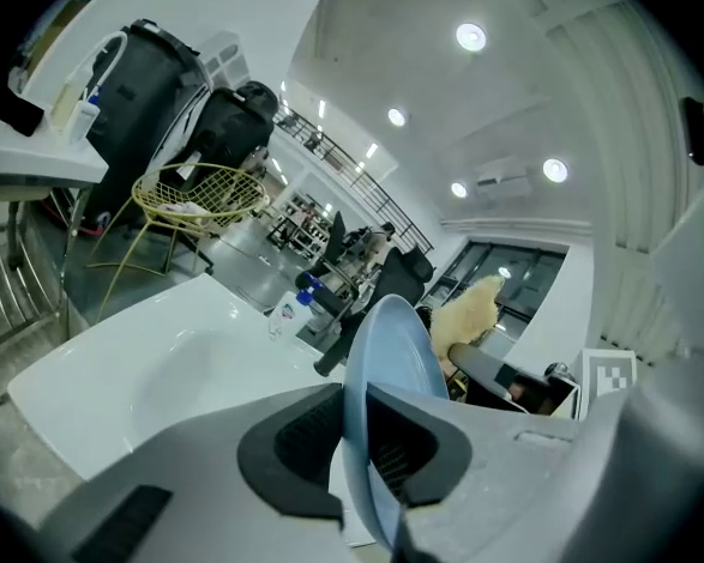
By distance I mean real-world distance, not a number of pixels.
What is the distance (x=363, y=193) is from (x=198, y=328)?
19.106ft

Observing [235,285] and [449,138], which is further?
[449,138]

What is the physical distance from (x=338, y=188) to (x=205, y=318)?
18.060 feet

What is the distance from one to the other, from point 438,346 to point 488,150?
538.8 cm

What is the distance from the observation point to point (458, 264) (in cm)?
510.4

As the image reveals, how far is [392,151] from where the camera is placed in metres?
5.043

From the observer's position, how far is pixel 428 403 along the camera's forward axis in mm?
69

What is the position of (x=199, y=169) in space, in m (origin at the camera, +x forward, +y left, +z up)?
(0.674, 0.759, 0.580)

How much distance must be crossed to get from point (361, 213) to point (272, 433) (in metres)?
5.655

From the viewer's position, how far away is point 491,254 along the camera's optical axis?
4.437 metres

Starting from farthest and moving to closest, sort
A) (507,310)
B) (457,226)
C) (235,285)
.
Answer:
(457,226) → (507,310) → (235,285)

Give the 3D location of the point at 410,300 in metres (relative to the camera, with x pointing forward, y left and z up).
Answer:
(1.234, -0.412, -0.128)

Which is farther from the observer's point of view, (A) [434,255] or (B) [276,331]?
(A) [434,255]

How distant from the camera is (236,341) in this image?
29.0 cm

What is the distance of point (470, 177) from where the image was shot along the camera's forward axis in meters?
4.132

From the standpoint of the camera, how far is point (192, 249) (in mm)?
998

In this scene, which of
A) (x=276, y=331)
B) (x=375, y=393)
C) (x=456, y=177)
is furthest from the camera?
(x=456, y=177)

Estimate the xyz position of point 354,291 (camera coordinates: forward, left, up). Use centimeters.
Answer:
(112.7, -1.5, -6.4)

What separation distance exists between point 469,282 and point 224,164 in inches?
212.62

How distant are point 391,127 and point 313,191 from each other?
2.979 meters

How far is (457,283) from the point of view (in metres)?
4.701

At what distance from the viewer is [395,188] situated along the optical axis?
543.4 centimetres
